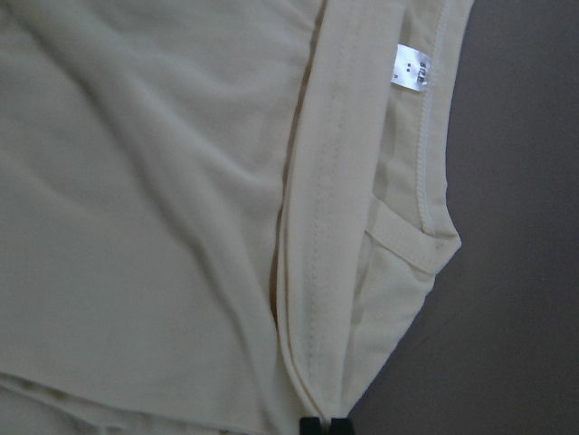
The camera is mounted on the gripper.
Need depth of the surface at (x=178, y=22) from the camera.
The camera is 16.3 centimetres from the surface at (x=178, y=22).
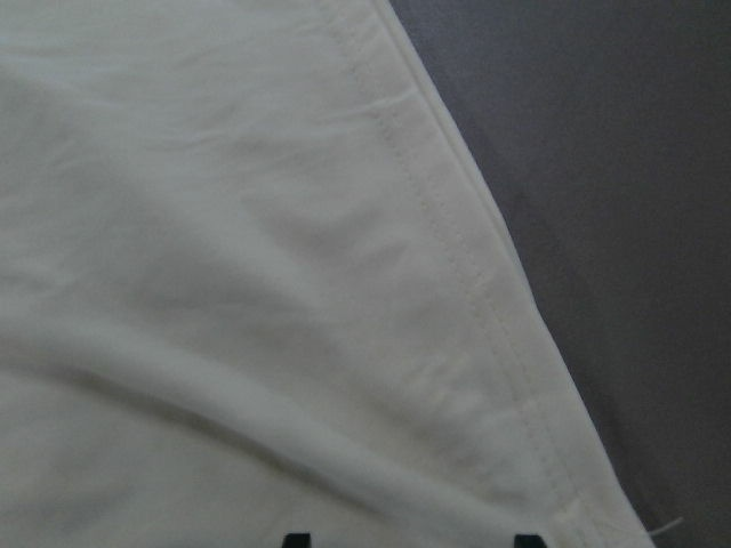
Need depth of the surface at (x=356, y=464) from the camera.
The camera is 16.6 centimetres from the surface at (x=356, y=464).
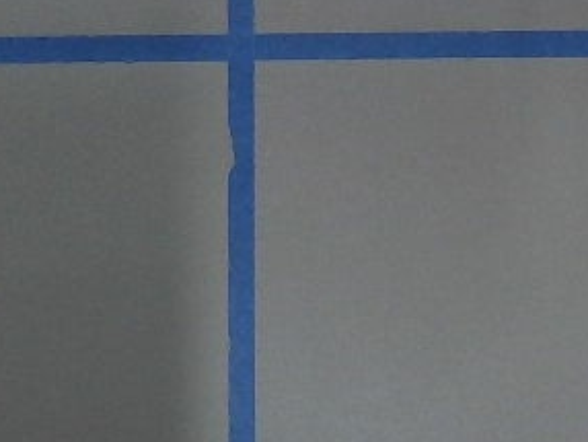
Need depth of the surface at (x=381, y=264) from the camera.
The camera is 35.2 centimetres from the surface at (x=381, y=264).
